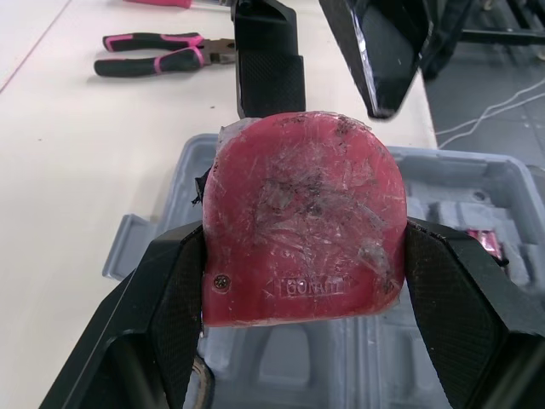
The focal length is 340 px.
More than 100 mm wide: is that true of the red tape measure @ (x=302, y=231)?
no

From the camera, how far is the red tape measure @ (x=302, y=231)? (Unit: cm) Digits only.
9.2

